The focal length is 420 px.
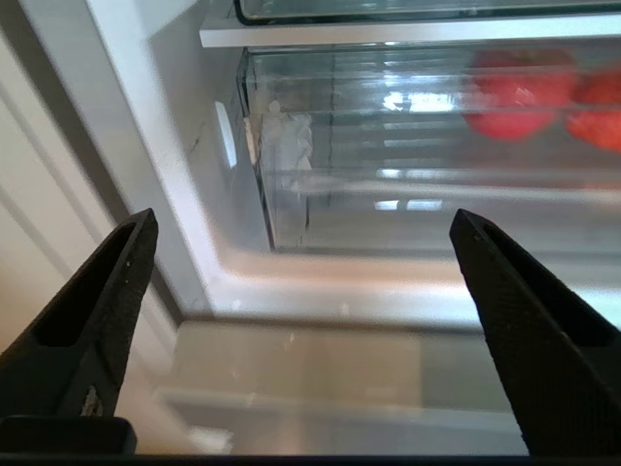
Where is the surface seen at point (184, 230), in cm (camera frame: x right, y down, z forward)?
(-8.5, -0.2, 27.7)

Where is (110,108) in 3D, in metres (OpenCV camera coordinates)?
(-0.099, -0.062, 0.201)

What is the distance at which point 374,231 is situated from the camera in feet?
1.053

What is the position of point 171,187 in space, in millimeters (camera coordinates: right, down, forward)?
(-84, -28, 246)

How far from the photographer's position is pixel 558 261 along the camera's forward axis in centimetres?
31.5

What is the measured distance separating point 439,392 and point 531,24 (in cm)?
23.3

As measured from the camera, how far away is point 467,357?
0.321 m

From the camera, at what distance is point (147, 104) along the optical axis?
0.203 meters

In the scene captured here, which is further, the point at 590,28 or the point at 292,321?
the point at 292,321

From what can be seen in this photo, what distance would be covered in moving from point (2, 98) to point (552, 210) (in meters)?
0.362

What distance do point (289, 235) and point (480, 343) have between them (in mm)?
164

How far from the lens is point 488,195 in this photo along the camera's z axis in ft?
1.051

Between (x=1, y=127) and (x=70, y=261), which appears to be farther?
(x=70, y=261)

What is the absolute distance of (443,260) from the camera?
12.40 inches

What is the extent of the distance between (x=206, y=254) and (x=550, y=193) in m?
0.251

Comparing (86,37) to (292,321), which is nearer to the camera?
(86,37)

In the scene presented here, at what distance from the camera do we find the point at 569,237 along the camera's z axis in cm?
31.8

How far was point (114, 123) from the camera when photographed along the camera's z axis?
0.684 feet

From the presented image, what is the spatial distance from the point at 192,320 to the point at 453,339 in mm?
206

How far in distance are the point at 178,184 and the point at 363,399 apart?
0.642 feet

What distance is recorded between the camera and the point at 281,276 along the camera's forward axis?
0.314 meters
